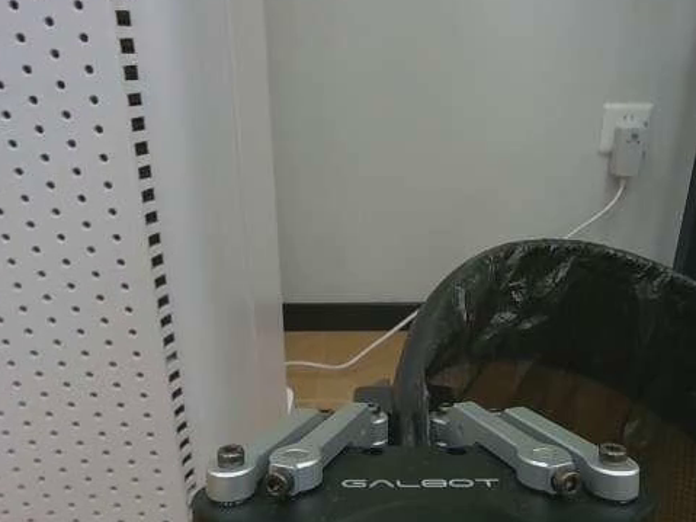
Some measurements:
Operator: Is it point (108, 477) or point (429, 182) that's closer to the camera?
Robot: Point (108, 477), I think.
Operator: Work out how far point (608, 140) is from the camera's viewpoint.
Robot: Approximately 95.8cm.
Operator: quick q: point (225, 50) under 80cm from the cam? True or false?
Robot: True.
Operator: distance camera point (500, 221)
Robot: 102.8cm from the camera.
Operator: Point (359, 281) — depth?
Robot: Depth: 107.9cm.
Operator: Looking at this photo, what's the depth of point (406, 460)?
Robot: Depth: 14.2cm.
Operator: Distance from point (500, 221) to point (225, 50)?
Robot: About 72.3cm, straight-line.
